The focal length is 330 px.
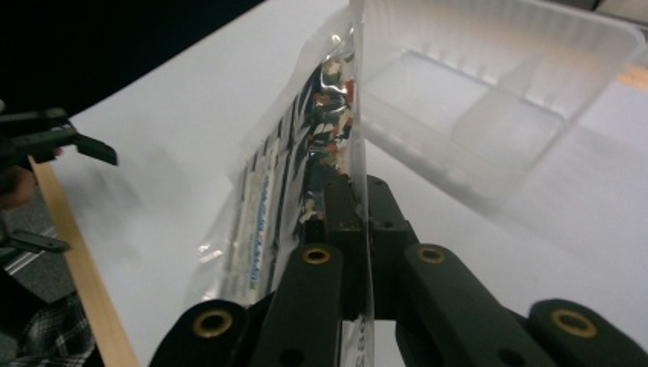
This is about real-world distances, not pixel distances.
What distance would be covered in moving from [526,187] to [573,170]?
0.152 feet

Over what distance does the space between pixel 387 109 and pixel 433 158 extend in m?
0.083

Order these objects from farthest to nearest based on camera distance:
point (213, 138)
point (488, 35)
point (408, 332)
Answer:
point (213, 138)
point (488, 35)
point (408, 332)

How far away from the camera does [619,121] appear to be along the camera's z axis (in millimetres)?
318

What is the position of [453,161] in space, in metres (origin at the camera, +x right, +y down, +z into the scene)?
(0.129, -0.023, 0.326)

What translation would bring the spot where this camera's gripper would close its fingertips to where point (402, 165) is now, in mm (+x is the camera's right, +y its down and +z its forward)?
(72, -27, 222)

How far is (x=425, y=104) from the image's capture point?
0.372m

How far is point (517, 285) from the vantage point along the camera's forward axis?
0.813ft

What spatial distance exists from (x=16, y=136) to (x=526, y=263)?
470 millimetres

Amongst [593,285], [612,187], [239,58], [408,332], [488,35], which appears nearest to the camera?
[408,332]

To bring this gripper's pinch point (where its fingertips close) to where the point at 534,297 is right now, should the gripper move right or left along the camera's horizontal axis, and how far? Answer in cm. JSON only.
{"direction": "right", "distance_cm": 14.6}

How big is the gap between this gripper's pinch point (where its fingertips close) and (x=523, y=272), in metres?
0.210

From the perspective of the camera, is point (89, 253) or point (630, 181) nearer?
point (630, 181)

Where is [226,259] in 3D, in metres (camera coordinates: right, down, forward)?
(-0.091, 0.071, 0.317)

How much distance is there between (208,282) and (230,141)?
0.562 ft

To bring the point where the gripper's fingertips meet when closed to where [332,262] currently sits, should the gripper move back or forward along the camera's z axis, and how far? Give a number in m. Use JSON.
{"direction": "back", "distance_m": 0.043}

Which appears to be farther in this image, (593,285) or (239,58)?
(239,58)

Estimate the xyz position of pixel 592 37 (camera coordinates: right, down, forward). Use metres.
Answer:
(0.224, -0.122, 0.274)

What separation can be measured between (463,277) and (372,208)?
0.102 ft

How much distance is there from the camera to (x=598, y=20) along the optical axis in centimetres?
26.4

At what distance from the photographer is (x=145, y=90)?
49.0 centimetres

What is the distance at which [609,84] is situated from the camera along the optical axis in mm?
270

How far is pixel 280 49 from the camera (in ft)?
1.603

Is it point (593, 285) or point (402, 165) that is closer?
point (593, 285)

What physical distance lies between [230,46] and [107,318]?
404mm

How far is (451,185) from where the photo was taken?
1.025ft

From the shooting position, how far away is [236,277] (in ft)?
1.003
